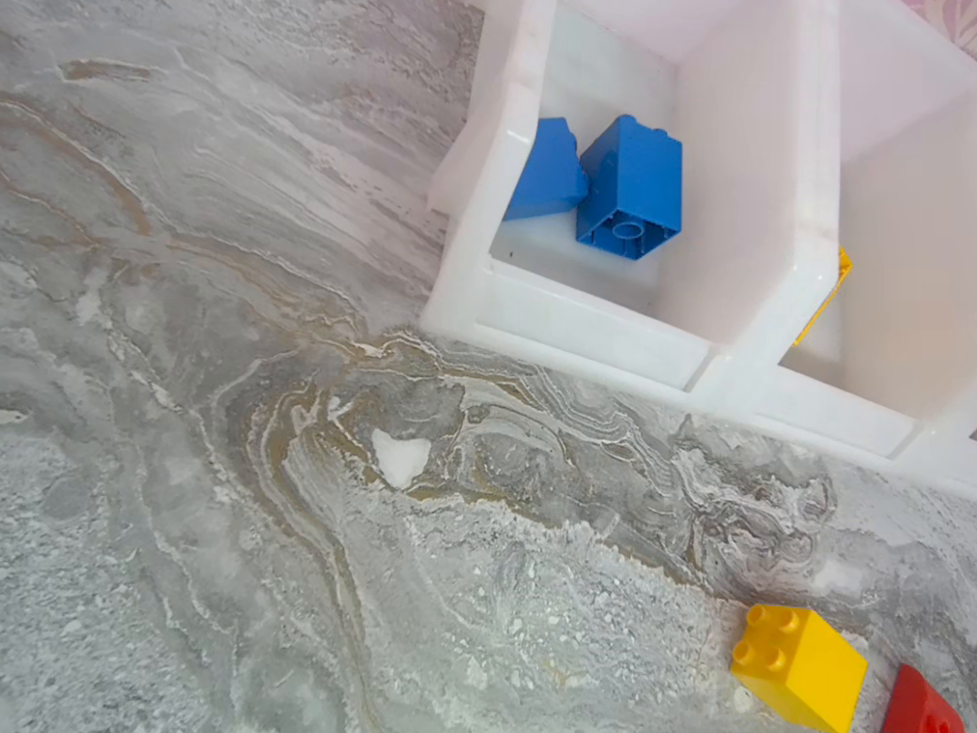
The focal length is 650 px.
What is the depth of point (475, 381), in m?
0.248
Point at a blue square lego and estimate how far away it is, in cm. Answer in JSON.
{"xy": [631, 162], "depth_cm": 25.6}
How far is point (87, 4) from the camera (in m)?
0.206
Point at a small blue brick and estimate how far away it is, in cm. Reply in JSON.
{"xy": [554, 183], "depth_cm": 25.5}
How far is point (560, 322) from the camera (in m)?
0.214
